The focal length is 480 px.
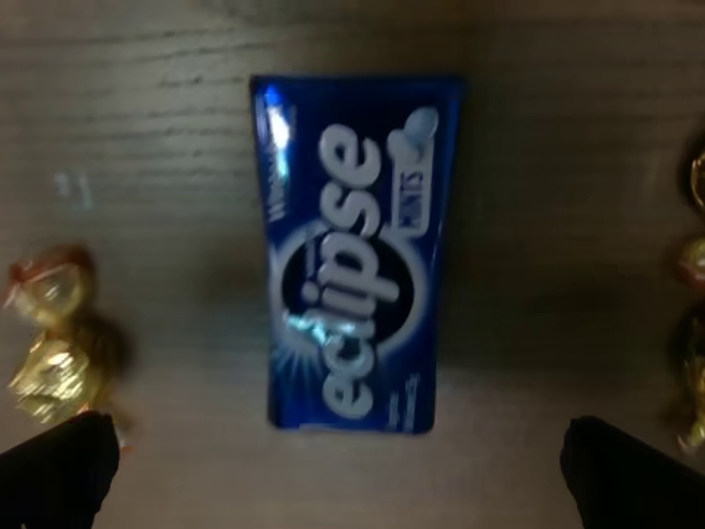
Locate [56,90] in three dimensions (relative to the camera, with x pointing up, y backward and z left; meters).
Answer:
(0.038, -0.104, 0.065)

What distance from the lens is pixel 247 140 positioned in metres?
0.11

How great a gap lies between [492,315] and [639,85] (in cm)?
5.9

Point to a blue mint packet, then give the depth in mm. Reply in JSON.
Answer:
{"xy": [354, 250], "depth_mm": 87}

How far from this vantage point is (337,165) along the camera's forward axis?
0.273 ft

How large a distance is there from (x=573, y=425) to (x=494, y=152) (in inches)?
2.36

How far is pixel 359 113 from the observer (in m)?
0.08

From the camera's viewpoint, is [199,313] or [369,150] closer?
[369,150]

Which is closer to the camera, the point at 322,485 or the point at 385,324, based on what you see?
the point at 385,324

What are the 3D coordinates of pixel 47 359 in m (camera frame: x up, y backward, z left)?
(-0.023, -0.113, 0.073)

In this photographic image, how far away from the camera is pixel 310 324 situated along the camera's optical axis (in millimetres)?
92

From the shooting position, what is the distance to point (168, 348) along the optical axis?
0.406ft

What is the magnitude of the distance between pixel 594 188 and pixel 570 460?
5.9 cm

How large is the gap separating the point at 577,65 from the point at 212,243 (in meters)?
0.09

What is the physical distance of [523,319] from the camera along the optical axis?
0.12 meters

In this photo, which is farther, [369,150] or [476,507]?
[476,507]

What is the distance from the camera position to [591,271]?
11.6 centimetres

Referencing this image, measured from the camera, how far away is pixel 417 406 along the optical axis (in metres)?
0.10
